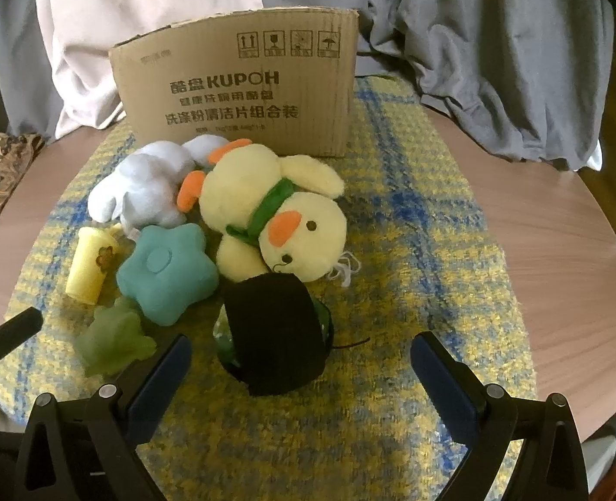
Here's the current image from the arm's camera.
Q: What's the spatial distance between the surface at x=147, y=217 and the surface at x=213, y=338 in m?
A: Around 0.108 meters
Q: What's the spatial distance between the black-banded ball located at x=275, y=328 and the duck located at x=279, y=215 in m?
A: Around 0.070 meters
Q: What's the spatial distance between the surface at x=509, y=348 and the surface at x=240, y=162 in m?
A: Around 0.235 meters
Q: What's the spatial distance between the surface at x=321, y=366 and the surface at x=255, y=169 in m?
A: Around 0.122 meters
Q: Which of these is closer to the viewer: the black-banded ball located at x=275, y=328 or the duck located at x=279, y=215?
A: The black-banded ball
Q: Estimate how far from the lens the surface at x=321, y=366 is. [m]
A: Around 0.117 meters
